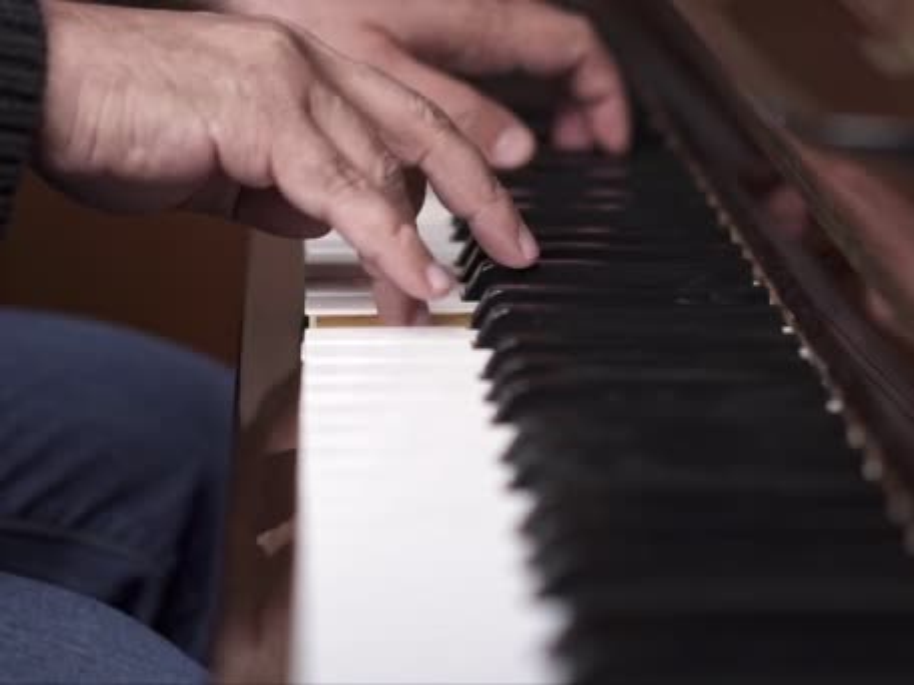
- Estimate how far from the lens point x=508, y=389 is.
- approx. 660 mm
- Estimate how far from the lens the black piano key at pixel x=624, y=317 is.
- approx. 707 mm
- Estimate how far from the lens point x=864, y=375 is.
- approx. 664 mm
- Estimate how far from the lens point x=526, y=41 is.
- approx. 921 mm
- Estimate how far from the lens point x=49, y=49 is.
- approx. 709 mm
